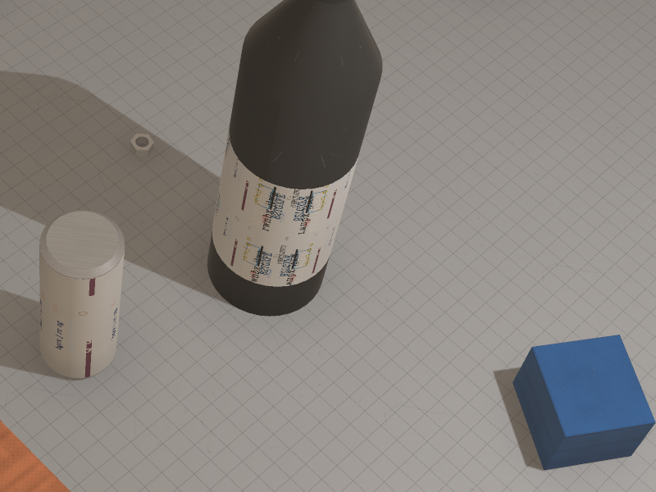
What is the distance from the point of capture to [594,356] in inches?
39.86

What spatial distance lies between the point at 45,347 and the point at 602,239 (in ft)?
1.48

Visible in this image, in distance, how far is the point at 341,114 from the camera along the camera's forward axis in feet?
2.86

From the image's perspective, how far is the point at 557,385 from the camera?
993 millimetres

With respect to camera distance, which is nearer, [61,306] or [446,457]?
[61,306]

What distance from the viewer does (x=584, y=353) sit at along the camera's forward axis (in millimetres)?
1013

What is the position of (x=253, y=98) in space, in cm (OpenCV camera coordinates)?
(-4.5, -9.0, 87.8)

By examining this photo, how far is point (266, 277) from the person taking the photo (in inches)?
39.72

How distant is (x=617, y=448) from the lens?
3.321 feet

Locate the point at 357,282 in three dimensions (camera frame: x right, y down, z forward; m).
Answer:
(0.022, 0.028, 1.080)

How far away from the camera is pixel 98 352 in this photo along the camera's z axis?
3.186 ft

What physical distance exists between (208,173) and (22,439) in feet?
0.88

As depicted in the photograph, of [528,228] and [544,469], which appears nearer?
[544,469]

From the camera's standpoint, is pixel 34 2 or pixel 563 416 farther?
pixel 34 2

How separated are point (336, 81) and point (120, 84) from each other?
0.34 meters

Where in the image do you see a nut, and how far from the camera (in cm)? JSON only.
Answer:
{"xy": [144, 140], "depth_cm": 112.0}

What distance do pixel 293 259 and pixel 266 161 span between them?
106mm

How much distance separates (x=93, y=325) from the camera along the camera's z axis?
0.94 m
